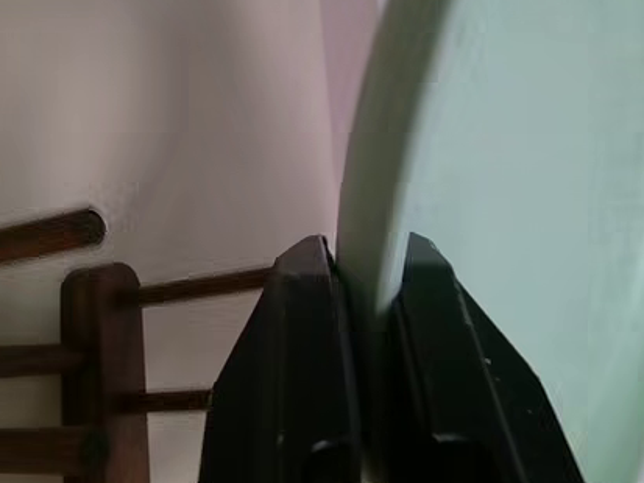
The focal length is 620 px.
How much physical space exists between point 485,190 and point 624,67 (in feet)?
0.24

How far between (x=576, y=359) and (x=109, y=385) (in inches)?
5.89

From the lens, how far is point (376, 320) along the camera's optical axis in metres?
0.07

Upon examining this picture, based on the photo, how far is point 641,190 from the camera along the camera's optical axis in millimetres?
204

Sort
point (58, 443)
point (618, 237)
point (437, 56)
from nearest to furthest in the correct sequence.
point (437, 56) → point (58, 443) → point (618, 237)

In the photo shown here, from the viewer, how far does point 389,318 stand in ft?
0.24

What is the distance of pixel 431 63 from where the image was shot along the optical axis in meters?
0.07

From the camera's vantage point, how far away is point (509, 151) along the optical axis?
135mm

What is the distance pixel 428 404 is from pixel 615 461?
0.16 metres

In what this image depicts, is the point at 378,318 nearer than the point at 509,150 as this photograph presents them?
Yes

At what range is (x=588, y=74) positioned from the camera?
15.7 centimetres

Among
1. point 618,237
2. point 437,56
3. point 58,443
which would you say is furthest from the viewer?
point 618,237

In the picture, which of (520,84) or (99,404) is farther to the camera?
(99,404)

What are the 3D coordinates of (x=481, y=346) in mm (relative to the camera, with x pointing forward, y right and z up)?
(69, 17, -11)

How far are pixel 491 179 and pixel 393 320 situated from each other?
69mm

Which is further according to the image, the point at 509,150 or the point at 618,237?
the point at 618,237

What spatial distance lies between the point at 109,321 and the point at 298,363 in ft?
0.54

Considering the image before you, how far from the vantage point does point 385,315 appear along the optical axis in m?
0.07

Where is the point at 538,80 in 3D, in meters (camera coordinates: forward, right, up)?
(0.139, 0.048, 0.036)

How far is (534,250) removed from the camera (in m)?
0.15

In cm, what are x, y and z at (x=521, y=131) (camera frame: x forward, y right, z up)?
(13.8, 4.4, 2.5)

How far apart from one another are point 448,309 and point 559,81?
96mm

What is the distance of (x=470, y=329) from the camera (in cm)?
7.0
